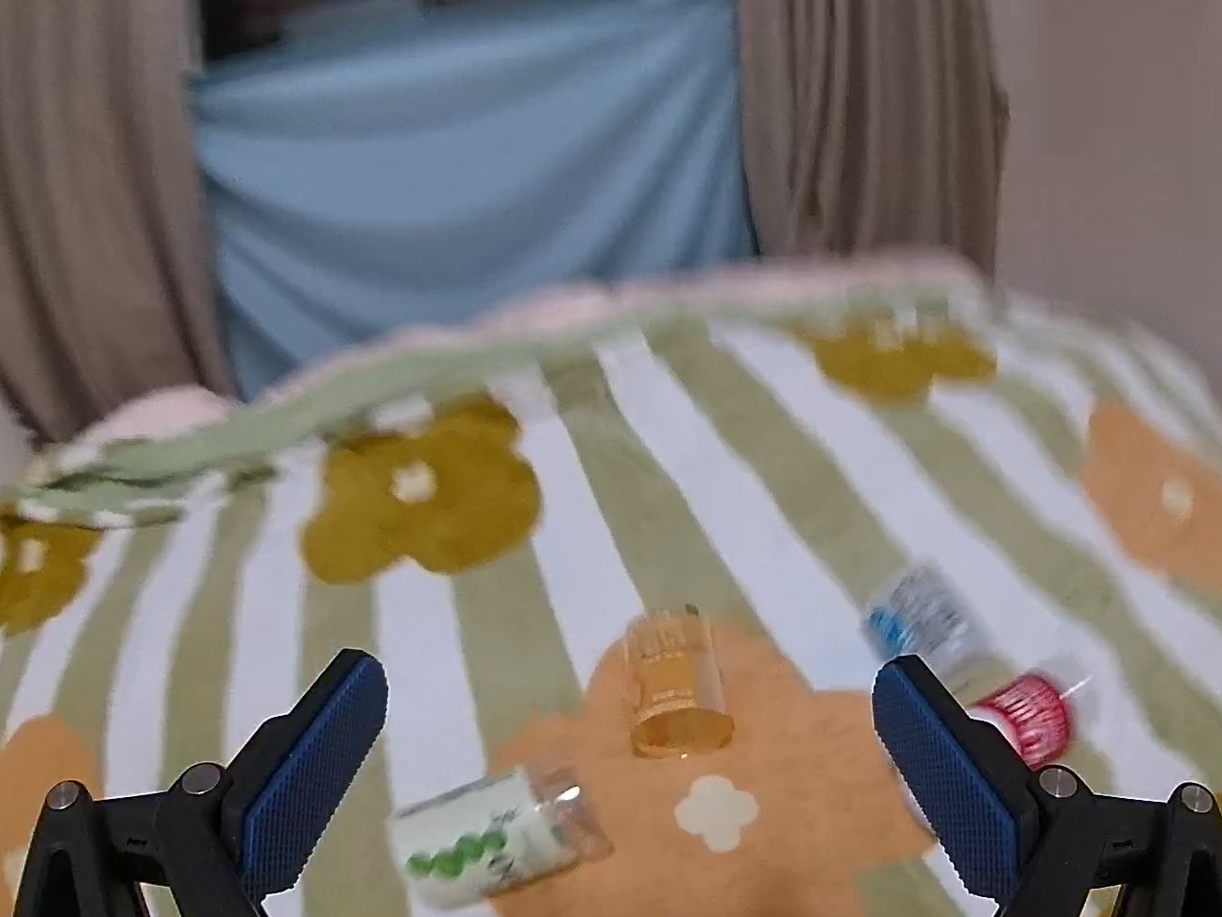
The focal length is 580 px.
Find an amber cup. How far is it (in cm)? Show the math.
Pixel: (676, 685)
Edge pixels: (628, 694), (720, 674)
Apparent span = √((720 - 628)² + (694 - 674)²) = 94 px
Actual span ≈ 5.4 cm
Distance = focal length × actual span / apparent span = 580 × 5.4 / 94 = 33.3 cm
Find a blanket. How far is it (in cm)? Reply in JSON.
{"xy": [539, 500], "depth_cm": 51.2}
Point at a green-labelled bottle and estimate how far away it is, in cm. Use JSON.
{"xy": [497, 836], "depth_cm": 23.9}
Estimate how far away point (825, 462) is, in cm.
50.1
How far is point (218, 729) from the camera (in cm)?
32.9
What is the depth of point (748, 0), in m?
0.734
